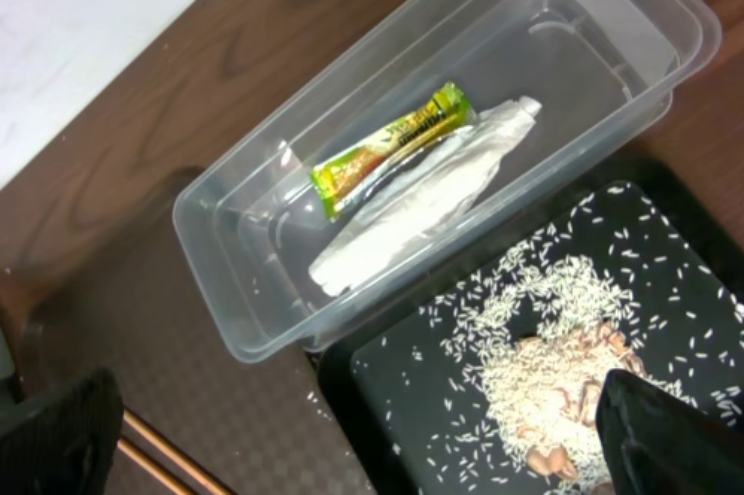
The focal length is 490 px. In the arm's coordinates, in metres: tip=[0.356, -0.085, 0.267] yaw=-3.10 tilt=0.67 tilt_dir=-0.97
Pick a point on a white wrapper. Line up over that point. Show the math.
White wrapper: pixel (433, 193)
Going straight down, the gripper lands at: (501, 327)
Error right in the picture ≈ -0.043 m
Error up in the picture ≈ 0.095 m
Picture right, in the arm's axes = (cos(yaw), sin(yaw)) = (cos(-3.10), sin(-3.10)) = (-0.999, -0.042)
Picture up, in the arm's axes = (-sin(yaw), cos(yaw)) = (0.042, -0.999)
Move = error right × picture right + error up × picture up = -0.043 × (-0.999, -0.042) + 0.095 × (0.042, -0.999) = (0.047, -0.093) m
New position = tip + move = (0.356, -0.085) + (0.047, -0.093) = (0.403, -0.178) m
Distance to move = √(0.047² + (-0.093)²) = 0.104 m
Already lined up (within 0.02 m)? 0.104 ≥ 0.02, so no
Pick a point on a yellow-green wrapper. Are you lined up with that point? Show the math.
Yellow-green wrapper: pixel (343, 176)
Going straight down, the gripper lands at: (501, 327)
Error right in the picture ≈ -0.113 m
Error up in the picture ≈ 0.114 m
Picture right, in the arm's axes = (cos(yaw), sin(yaw)) = (cos(-3.10), sin(-3.10)) = (-0.999, -0.042)
Picture up, in the arm's axes = (-sin(yaw), cos(yaw)) = (0.042, -0.999)
Move = error right × picture right + error up × picture up = -0.113 × (-0.999, -0.042) + 0.114 × (0.042, -0.999) = (0.118, -0.109) m
New position = tip + move = (0.356, -0.085) + (0.118, -0.109) = (0.474, -0.194) m
Distance to move = √(0.118² + (-0.109)²) = 0.161 m
Lined up (within 0.02 m)? 0.161 ≥ 0.02, so no
